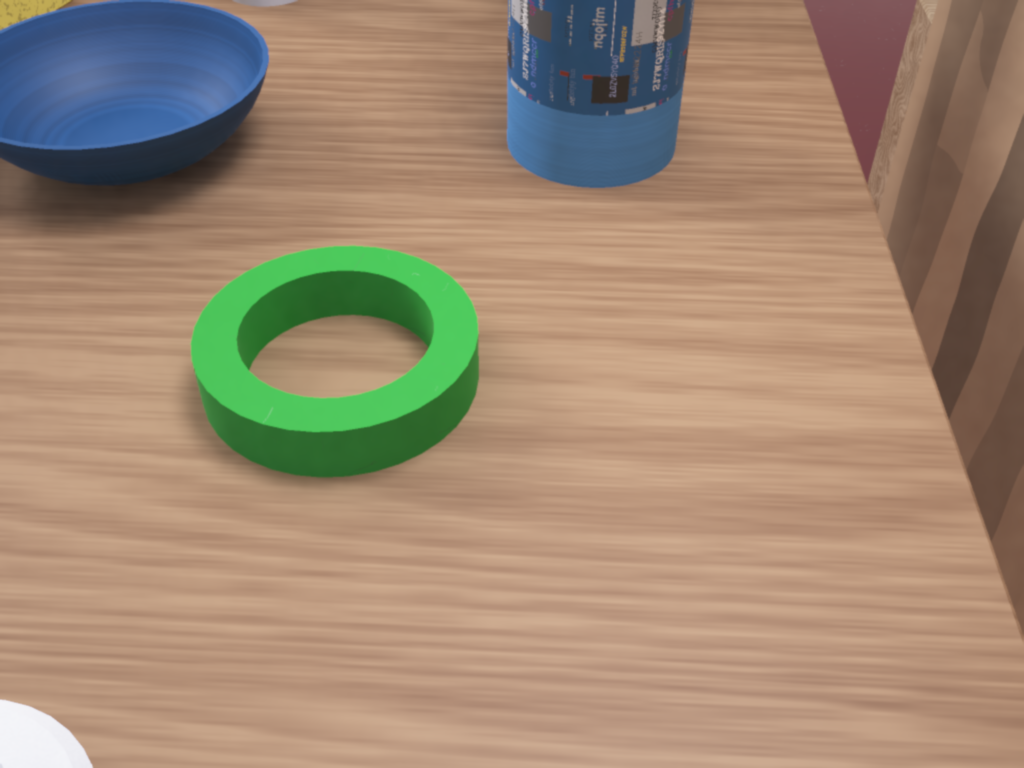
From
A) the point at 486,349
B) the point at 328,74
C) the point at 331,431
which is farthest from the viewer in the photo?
the point at 328,74

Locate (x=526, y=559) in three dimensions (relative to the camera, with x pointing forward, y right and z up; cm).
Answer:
(37.7, 0.5, -6.0)

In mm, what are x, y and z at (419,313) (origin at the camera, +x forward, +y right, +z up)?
(450, -38, 29)

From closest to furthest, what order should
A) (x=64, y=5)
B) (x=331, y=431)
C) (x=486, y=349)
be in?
(x=331, y=431), (x=486, y=349), (x=64, y=5)

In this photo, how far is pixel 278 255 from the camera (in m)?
0.501

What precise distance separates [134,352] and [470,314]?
0.462 ft

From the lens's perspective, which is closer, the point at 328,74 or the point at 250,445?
the point at 250,445

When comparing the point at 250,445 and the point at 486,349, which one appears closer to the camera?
the point at 250,445

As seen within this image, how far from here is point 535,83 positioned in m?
0.519

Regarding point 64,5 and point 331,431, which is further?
point 64,5

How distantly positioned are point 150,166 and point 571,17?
0.204m

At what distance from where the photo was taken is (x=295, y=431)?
0.387 meters

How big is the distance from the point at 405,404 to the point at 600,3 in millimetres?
207

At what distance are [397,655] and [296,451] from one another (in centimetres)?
8.7

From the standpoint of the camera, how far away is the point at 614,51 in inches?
19.49

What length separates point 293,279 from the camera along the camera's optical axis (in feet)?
1.475

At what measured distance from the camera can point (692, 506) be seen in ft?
1.295

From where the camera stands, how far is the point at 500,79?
0.624 m

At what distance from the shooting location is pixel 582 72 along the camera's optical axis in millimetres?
503

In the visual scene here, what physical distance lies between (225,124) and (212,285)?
0.085 m

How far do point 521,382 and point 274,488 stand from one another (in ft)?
0.350

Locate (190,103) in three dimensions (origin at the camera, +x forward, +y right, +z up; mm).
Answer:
(590, -173, 151)

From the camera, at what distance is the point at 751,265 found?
0.499m
